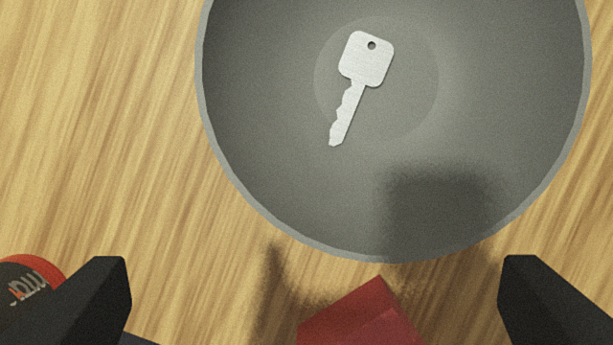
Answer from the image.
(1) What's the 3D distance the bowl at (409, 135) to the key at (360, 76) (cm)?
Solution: The distance of the bowl at (409, 135) from the key at (360, 76) is about 3.7 cm.
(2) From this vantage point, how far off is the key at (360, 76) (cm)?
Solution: The distance from the camera to the key at (360, 76) is 24.7 cm.
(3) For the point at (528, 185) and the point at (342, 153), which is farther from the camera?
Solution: Of the point at (528, 185) and the point at (342, 153), the one with the larger depth is the point at (342, 153).
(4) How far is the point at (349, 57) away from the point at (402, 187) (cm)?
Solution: The distance from the point at (349, 57) to the point at (402, 187) is 6.5 cm.
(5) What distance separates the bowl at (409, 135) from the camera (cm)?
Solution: The estimated depth of the bowl at (409, 135) from the camera is 25.4 cm.
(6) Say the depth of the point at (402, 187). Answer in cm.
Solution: The point at (402, 187) appears at a camera distance of 24.5 cm.
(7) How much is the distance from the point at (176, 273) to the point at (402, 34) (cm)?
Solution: The Euclidean distance from the point at (176, 273) to the point at (402, 34) measures 16.0 cm.
